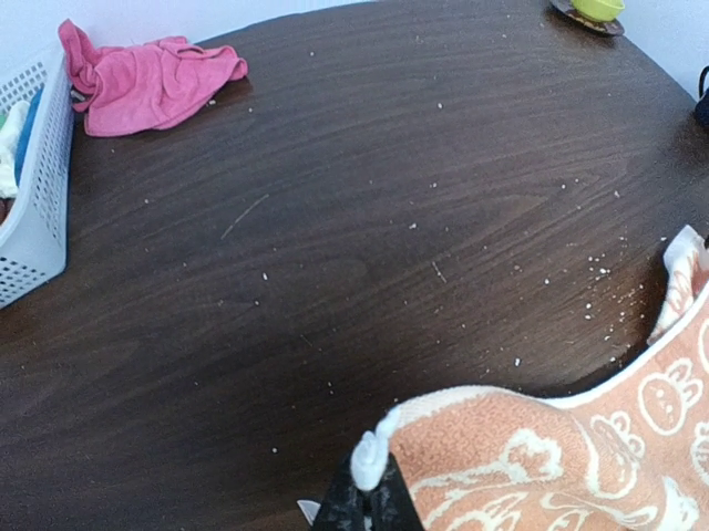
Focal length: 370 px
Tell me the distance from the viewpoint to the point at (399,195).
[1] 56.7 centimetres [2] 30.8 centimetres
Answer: 2
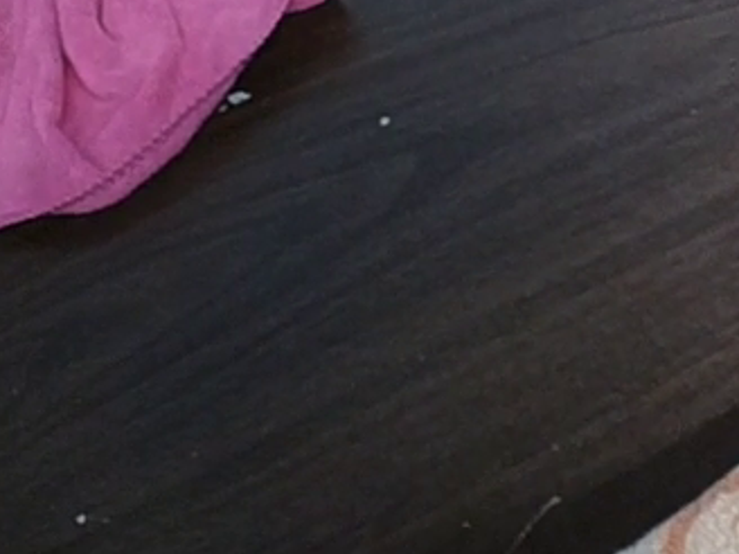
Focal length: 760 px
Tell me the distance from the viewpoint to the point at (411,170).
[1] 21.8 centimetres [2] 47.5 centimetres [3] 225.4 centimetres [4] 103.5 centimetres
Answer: 1
